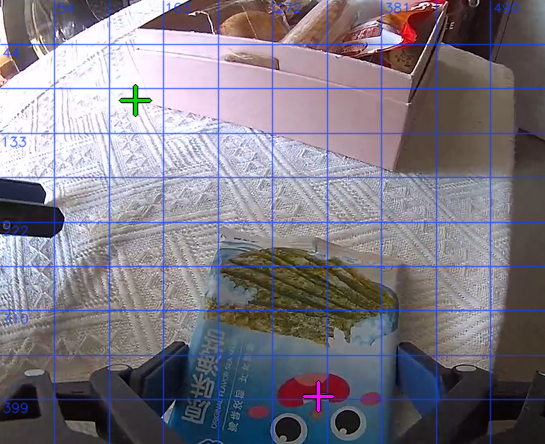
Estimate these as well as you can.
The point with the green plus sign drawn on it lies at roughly 0.30 m from the camera.
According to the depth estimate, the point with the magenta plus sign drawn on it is 0.11 m from the camera.
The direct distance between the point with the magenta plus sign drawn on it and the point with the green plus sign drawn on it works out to 0.28 m.
